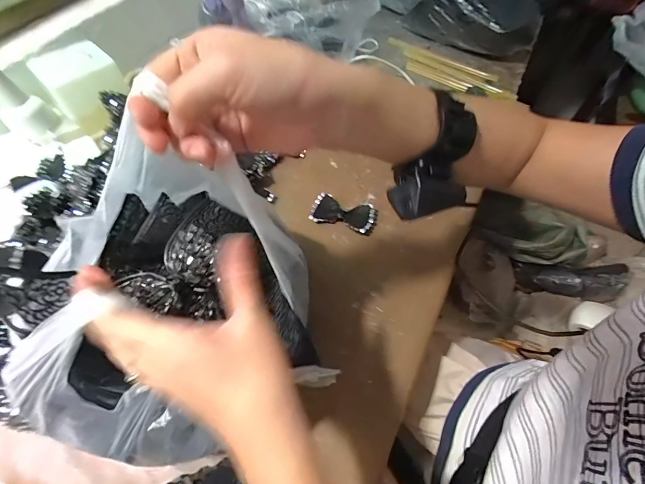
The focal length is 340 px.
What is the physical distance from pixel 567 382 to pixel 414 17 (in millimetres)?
821

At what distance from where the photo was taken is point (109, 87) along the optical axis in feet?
1.991

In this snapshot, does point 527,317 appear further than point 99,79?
Yes

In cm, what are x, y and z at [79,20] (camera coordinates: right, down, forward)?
(-50.5, -46.1, 71.6)

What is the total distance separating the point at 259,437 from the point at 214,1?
608mm

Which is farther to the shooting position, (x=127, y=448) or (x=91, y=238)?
(x=91, y=238)

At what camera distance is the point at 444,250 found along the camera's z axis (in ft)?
1.580

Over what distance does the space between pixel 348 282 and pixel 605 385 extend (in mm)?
288

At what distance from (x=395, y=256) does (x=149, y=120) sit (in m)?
0.380

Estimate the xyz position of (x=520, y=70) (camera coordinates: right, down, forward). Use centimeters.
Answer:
(42.5, -36.9, 73.9)

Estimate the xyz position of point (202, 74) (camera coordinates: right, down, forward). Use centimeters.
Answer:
(-6.3, -8.8, 18.0)

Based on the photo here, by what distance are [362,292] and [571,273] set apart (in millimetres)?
929

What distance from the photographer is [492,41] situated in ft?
2.387

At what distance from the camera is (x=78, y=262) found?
0.300m

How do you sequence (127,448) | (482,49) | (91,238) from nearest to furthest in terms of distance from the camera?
1. (127,448)
2. (91,238)
3. (482,49)

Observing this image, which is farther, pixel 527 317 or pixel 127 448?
pixel 527 317

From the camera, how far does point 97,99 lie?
1.978 feet

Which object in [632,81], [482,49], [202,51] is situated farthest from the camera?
[632,81]

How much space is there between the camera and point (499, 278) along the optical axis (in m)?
1.150

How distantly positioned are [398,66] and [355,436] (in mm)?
717

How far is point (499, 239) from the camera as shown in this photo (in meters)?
1.152

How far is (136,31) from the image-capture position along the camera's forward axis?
2.550 ft

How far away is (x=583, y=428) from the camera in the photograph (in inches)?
10.00
